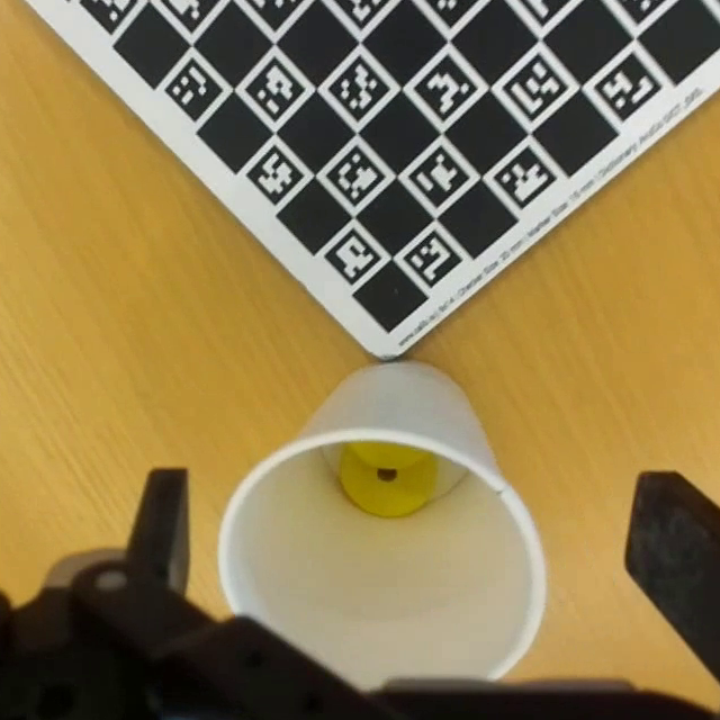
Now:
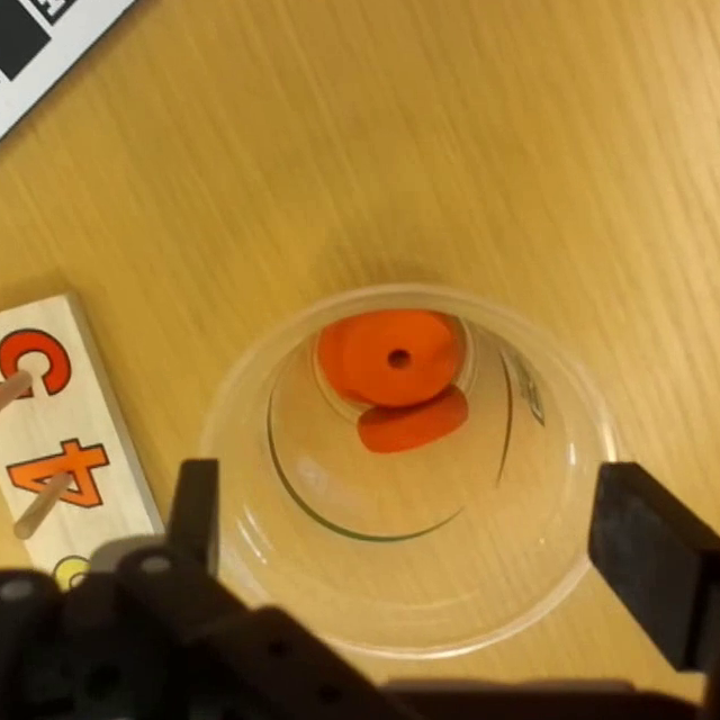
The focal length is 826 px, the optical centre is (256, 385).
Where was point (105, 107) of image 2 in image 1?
out of view
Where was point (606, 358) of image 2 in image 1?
out of view
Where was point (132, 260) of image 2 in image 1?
out of view
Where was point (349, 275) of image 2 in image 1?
out of view
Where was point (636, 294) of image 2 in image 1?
out of view
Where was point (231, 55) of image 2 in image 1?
out of view
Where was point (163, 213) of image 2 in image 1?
out of view
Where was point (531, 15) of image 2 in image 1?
out of view
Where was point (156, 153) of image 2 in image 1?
out of view
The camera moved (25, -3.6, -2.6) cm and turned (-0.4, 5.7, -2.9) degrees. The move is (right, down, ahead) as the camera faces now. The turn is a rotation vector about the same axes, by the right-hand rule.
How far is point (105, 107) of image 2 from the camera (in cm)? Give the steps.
Match in image 1: out of view, so can't triangulate
Depth by eye ≈ 27.7 cm
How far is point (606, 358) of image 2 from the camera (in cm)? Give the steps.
Match in image 1: out of view, so can't triangulate
Depth by eye ≈ 28.3 cm
